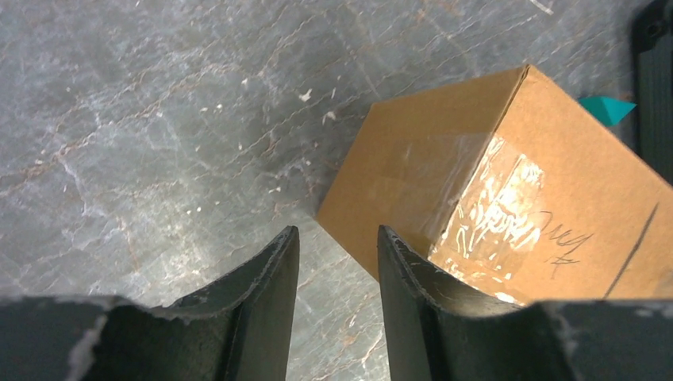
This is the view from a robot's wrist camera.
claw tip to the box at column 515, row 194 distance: 7.9 cm
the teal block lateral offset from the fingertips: Right by 26.4 cm
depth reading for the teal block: 33.2 cm
